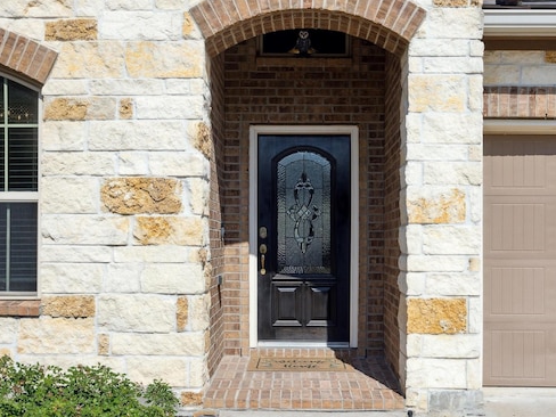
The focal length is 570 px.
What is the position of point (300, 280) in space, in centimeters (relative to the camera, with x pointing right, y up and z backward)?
(23, -74, -586)

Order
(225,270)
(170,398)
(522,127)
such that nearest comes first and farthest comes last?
(170,398) < (522,127) < (225,270)

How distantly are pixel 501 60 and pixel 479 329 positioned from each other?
7.14ft

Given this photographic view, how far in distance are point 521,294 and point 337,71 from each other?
2735 millimetres

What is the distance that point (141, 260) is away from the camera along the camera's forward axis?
4.36m

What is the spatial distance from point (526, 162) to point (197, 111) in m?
2.76

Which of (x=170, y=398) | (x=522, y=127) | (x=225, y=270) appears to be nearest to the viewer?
(x=170, y=398)

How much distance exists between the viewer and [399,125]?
4.75 metres

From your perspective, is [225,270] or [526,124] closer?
[526,124]

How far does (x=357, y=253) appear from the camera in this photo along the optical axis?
18.9 ft

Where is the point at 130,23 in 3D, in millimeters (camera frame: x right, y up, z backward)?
(-1121, 1408, -4390)

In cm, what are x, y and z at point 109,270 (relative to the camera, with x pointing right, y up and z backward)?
(-127, -47, -438)

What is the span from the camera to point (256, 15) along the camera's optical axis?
4.35m

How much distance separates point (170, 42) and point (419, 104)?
6.41 feet

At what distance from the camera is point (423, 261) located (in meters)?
4.31

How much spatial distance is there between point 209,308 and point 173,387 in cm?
66

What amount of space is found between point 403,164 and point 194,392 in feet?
7.75

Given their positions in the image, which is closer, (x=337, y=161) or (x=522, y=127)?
(x=522, y=127)

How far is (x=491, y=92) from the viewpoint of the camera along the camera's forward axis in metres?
4.64

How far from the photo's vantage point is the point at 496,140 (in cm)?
479

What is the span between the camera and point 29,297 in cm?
459

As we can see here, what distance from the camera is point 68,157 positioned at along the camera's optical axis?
4415 mm
